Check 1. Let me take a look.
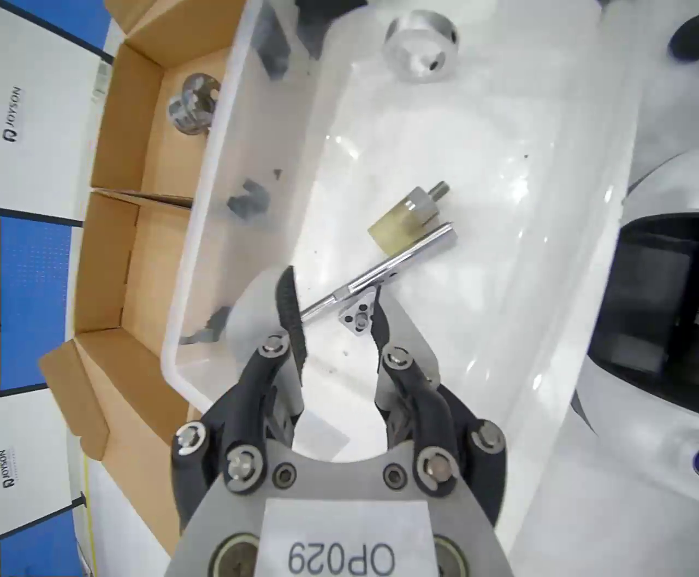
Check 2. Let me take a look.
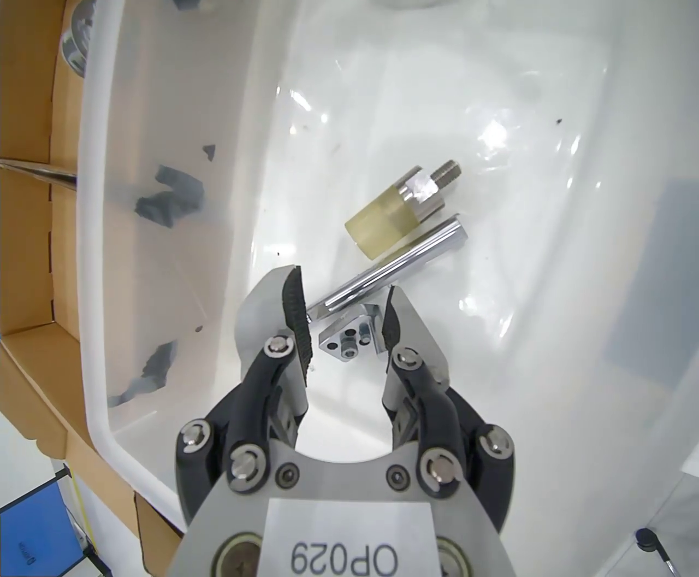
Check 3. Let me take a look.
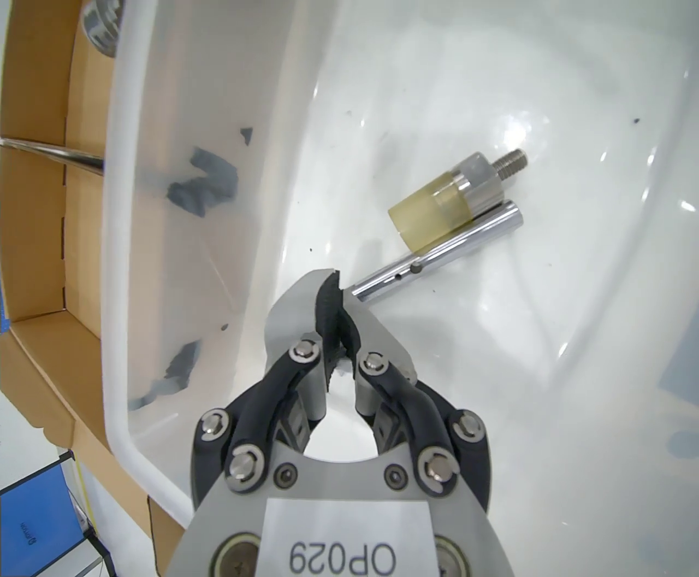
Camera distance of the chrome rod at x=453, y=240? It's roughly 12.7cm from the lens.
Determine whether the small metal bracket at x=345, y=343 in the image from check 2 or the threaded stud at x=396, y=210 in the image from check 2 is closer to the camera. The threaded stud.
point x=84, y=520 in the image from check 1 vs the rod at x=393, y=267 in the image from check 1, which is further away Point x=84, y=520 in the image from check 1 is further away.
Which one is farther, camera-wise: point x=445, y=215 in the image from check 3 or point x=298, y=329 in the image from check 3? point x=445, y=215 in the image from check 3
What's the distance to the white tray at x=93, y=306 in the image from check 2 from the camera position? The camera is 12.5cm from the white tray at x=93, y=306 in the image from check 2.
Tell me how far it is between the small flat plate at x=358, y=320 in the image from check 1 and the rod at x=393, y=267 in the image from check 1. It's about 4.7cm.
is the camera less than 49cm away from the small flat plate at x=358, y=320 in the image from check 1 Yes.
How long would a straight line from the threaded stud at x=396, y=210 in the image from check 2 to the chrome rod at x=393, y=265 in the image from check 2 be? Straight line: 2.9cm.
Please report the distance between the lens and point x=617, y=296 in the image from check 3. About 11.2cm.
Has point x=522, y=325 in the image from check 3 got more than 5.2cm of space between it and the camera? Yes.
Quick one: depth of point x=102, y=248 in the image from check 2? It's roughly 12.0cm from the lens.
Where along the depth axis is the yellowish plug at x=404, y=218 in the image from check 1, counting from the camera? Maybe 17.7cm.
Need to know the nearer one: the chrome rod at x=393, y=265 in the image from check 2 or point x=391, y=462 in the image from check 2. It looks like point x=391, y=462 in the image from check 2 is nearer.
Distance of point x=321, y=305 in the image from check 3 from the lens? Depth: 11.1cm.
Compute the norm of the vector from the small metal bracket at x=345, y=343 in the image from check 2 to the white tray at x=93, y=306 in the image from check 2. Looks like 13.2cm.
